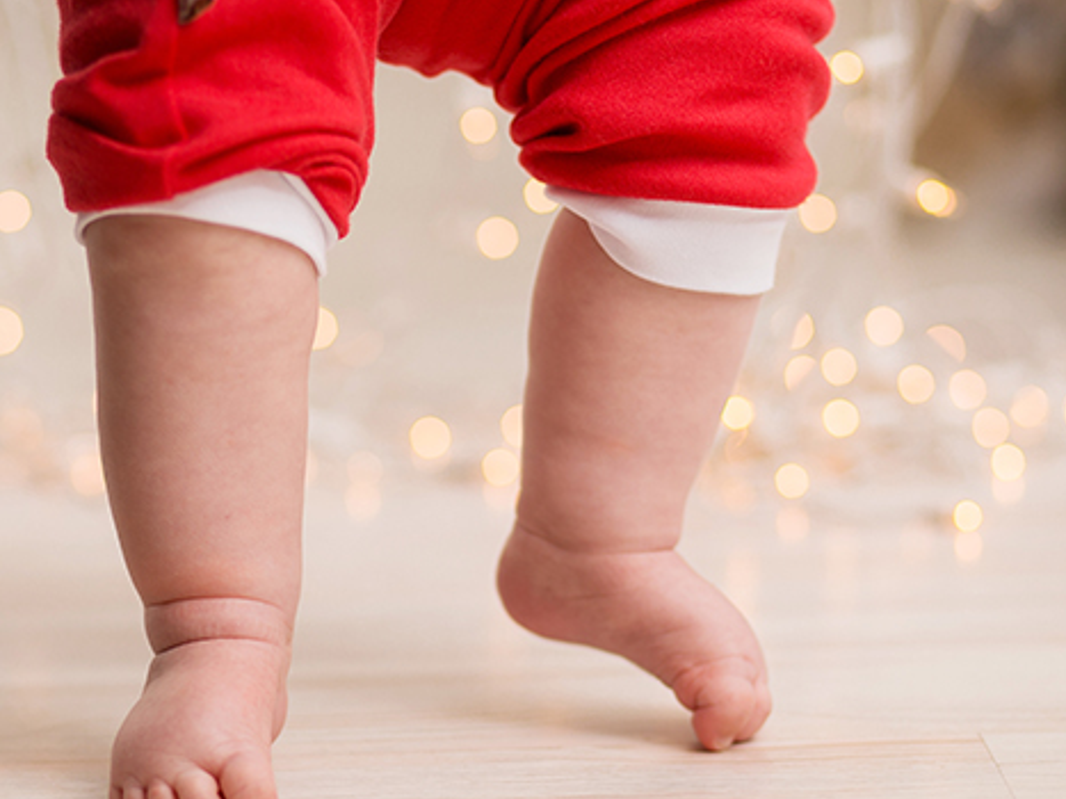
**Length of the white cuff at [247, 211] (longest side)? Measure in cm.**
7.8 cm

